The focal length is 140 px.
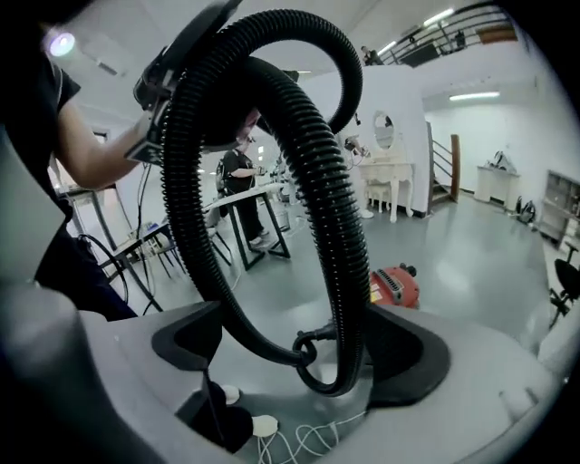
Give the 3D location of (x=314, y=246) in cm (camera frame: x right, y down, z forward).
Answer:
(28.2, 12.3, 160.0)

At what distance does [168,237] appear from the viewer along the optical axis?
1.561 meters

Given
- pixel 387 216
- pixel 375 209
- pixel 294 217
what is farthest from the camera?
pixel 294 217

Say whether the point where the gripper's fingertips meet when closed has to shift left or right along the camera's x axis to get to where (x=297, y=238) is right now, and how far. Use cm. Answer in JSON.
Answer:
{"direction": "right", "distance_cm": 11.1}

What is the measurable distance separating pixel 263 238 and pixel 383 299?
184.9cm

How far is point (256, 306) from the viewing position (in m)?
0.993

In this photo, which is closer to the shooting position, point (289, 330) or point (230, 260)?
point (289, 330)

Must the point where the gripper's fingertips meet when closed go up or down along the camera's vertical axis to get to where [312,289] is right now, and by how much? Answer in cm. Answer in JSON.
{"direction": "down", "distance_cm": 36.6}

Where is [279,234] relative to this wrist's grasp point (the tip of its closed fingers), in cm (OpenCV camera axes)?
(-10.0, -7.7, 127.8)

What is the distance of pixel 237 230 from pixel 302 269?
28.94 inches

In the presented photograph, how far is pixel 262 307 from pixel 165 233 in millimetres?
1758

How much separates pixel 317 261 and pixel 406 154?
6.295 feet

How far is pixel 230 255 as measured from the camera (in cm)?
186.9

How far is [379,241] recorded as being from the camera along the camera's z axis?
4.431ft

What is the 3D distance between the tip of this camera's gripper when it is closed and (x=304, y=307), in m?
0.919

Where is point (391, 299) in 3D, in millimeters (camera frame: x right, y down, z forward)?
(319, 197, 349)

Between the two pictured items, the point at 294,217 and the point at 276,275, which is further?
the point at 294,217

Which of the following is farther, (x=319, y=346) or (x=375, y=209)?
(x=375, y=209)

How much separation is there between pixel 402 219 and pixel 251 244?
217.6 cm

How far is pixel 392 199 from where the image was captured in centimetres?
152.0

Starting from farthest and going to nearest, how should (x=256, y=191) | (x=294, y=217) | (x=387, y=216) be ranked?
(x=294, y=217)
(x=387, y=216)
(x=256, y=191)

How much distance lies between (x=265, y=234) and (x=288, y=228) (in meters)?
0.399

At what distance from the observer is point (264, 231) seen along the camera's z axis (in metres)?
2.209

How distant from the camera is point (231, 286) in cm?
125.7

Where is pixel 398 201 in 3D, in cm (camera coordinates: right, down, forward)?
(168.2, -54.5, 177.6)

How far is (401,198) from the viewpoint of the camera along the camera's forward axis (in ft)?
5.565

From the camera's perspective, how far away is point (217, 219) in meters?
1.480
